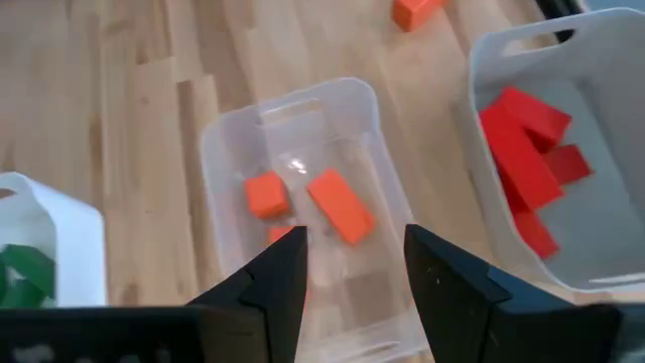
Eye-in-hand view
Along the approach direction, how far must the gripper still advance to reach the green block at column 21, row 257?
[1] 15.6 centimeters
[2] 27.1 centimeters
1
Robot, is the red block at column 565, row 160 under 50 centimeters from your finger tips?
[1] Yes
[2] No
1
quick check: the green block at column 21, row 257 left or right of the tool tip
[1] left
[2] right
1
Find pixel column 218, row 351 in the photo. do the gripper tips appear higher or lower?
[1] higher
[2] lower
1
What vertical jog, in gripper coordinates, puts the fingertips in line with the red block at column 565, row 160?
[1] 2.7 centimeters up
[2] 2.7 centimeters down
2
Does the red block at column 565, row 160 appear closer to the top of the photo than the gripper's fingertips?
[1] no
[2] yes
2
